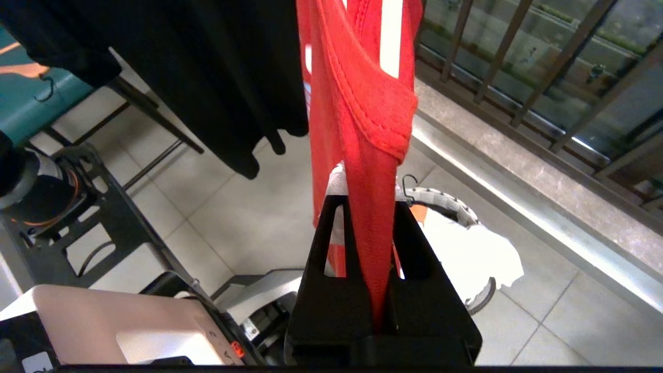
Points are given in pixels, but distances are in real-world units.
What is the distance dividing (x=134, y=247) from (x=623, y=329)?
1.236 metres

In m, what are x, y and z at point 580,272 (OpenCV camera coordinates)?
(0.771, 0.259, 1.022)

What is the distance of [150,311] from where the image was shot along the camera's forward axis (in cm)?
31.0

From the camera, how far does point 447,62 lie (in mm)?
1005

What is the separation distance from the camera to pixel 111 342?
0.232m

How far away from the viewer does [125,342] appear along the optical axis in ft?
0.812

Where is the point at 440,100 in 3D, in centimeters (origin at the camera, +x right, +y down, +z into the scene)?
(34.6, -27.5, 105.8)

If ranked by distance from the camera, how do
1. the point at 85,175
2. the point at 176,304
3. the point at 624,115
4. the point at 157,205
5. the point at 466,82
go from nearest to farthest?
the point at 176,304 < the point at 85,175 < the point at 624,115 < the point at 466,82 < the point at 157,205

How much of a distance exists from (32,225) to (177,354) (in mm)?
326

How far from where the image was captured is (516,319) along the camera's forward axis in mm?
1013

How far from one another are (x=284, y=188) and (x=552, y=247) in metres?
0.961

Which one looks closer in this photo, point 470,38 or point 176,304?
point 176,304

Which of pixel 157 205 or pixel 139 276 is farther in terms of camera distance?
pixel 157 205

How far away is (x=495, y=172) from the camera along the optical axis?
3.404 feet

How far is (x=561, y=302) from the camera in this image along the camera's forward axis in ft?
3.296

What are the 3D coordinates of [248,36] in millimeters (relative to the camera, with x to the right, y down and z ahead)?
(-135, -253, 560)

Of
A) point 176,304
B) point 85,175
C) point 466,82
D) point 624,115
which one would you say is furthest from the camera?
point 466,82

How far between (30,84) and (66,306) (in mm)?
1041

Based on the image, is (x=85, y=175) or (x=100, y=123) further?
(x=100, y=123)

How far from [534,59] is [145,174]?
4.955 feet

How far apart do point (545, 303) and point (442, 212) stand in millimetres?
467

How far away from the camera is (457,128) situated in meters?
1.011

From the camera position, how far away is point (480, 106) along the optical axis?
3.209ft
